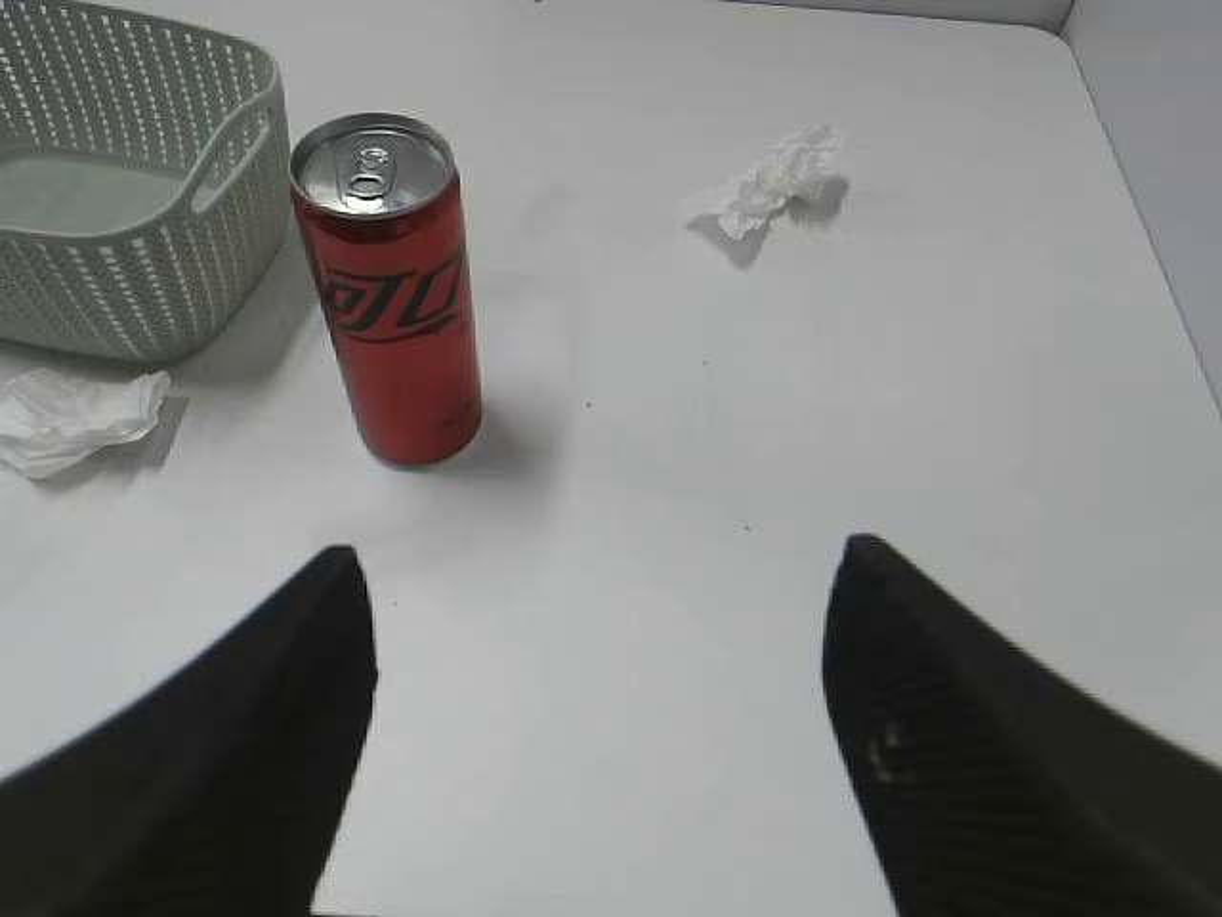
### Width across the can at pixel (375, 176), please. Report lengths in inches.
Around 2 inches

